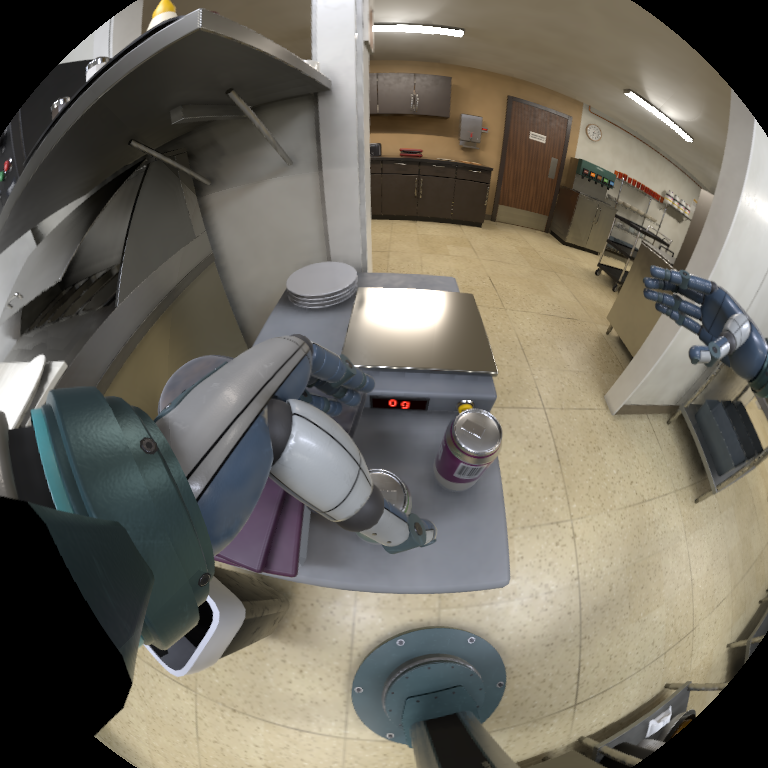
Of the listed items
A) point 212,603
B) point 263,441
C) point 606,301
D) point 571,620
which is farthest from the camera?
point 606,301

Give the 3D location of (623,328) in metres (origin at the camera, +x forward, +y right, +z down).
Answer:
(1.516, 1.836, -0.425)

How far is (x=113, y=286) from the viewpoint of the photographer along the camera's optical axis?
495mm

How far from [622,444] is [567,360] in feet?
2.195

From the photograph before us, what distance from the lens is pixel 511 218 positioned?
3442 millimetres

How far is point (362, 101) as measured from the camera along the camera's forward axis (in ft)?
1.290

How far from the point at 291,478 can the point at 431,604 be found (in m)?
1.035

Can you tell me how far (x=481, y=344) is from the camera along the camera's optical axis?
0.445 meters

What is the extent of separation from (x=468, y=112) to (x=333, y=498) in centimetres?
445.7

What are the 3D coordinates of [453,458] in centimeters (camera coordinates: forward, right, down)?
(27.9, 7.4, 7.9)

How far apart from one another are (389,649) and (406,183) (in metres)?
4.041

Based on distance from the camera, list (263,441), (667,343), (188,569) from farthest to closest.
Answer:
1. (667,343)
2. (263,441)
3. (188,569)

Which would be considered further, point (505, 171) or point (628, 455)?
point (505, 171)

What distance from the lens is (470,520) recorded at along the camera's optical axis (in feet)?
1.058

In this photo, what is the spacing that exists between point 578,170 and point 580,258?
1.375m

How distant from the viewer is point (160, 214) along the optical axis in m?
0.421

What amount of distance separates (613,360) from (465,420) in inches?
82.58

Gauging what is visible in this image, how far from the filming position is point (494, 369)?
40.8 cm

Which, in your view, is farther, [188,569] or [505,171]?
[505,171]

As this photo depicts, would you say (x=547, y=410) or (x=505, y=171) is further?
(x=505, y=171)

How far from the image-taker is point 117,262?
593mm

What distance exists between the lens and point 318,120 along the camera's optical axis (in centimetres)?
42.9

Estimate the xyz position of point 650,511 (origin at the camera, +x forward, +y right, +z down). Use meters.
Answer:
(0.851, 1.413, 0.676)
